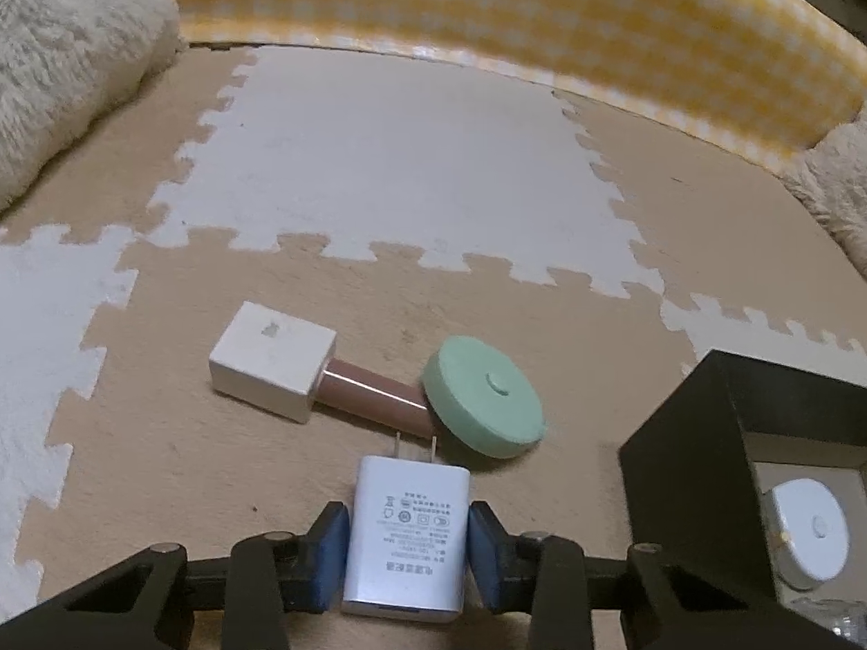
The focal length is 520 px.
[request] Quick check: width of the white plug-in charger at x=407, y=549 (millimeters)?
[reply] 32 millimeters.
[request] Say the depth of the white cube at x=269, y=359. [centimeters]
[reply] 17.9 centimeters.
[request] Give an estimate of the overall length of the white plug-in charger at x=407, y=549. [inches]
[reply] 1.8 inches.
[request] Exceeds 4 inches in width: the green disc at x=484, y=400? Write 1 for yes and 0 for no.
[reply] 0
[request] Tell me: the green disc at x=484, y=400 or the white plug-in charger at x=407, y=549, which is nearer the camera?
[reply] The white plug-in charger.
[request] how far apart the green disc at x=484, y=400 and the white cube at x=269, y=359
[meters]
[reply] 0.077 meters.
